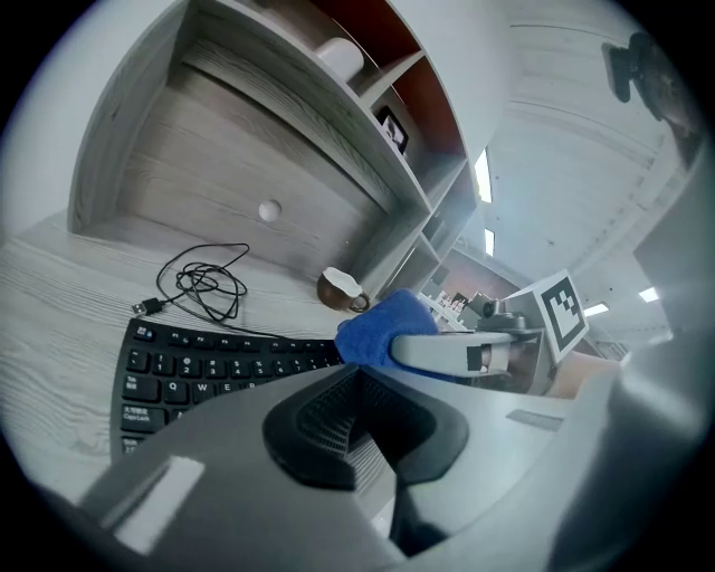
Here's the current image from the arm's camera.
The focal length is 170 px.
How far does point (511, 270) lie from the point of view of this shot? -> Roughly 4.292 m from the viewpoint.
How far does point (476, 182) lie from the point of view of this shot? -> Roughly 0.485 m from the viewpoint.
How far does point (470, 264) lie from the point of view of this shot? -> Roughly 5.271 m from the viewpoint.
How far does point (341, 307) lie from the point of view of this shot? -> Roughly 0.380 m from the viewpoint.
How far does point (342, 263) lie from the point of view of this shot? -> Roughly 0.532 m from the viewpoint.
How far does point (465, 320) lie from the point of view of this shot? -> Roughly 2.118 m from the viewpoint.
